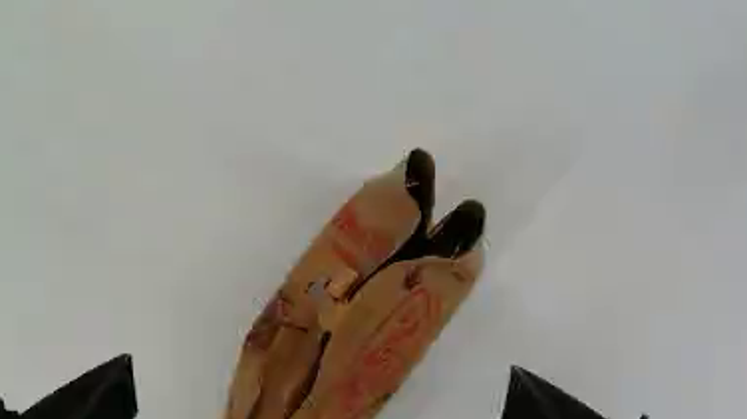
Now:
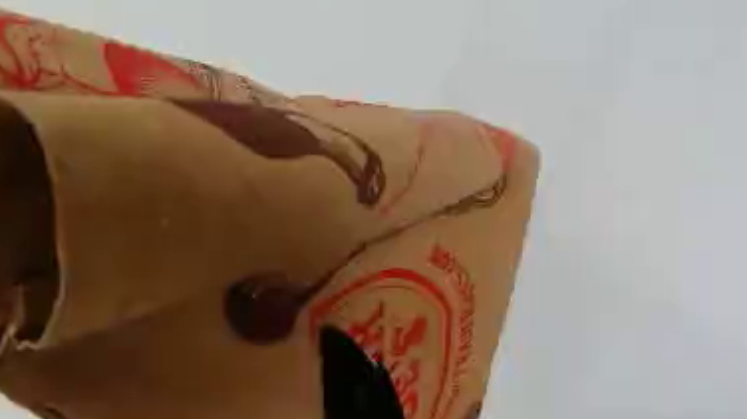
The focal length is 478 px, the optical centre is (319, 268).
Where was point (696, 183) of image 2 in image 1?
[673, 307]
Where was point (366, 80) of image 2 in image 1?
[394, 100]
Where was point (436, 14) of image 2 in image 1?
[484, 59]
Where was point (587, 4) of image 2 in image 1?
[630, 101]
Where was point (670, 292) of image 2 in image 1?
[617, 402]
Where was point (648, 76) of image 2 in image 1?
[663, 191]
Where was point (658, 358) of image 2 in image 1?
out of view
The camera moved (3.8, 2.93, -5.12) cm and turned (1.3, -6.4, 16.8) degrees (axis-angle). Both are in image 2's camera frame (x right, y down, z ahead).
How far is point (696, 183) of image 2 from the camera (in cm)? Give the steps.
Match in image 1: (673, 307)
Lens distortion: small
Without the rotation = (673, 307) rotated by (-1.3, 6.4, -16.8) degrees = (760, 200)
Shift in x = 760 − 696 = 64 px
Pixels from centre = 760 − 319 = 441 px
Depth = (focal length × move right − pixels from centre × move ahead) / shift = (478 × 3.8 − 441 × (-5.12)) / 64 = (1816.4 − (-2257.92)) / 64 = 4074.32 / 64 = 63.7 cm
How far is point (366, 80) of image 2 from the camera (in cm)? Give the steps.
Match in image 1: (394, 100)
Lens distortion: small
Without the rotation = (394, 100) rotated by (-1.3, 6.4, -16.8) degrees = (397, 87)
Shift in x = 397 − 366 = 31 px
Pixels from centre = 397 − 319 = 78 px
Depth = (focal length × move right − pixels from centre × move ahead) / shift = (478 × 3.8 − 78 × (-5.12)) / 31 = (1816.4 − (-399.36)) / 31 = 2215.76 / 31 = 71.5 cm
